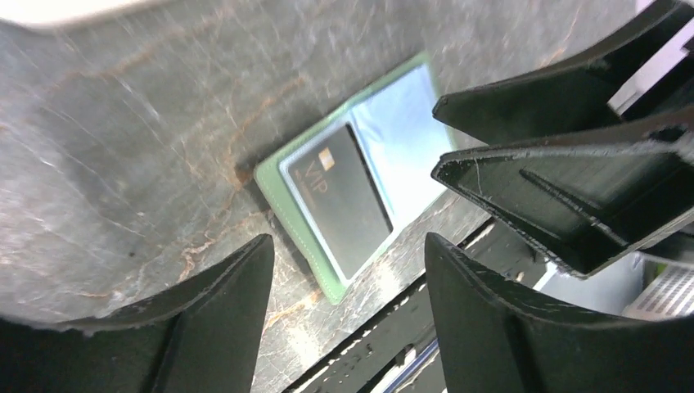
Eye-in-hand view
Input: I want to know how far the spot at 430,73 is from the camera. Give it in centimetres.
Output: ~26.6 cm
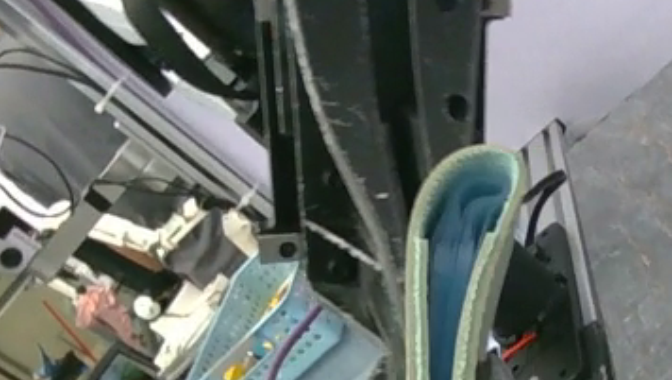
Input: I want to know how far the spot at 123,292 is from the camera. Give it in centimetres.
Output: ~152.1 cm
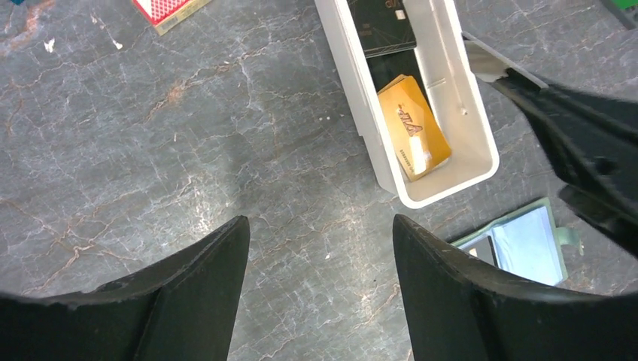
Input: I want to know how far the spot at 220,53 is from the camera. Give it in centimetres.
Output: ~28.1 cm
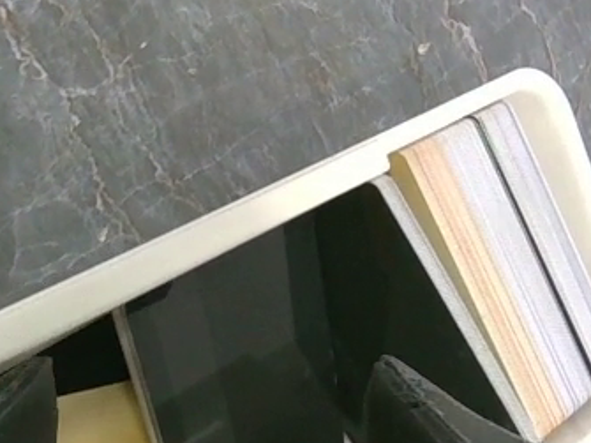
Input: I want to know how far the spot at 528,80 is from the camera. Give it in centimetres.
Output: ~20.7 cm
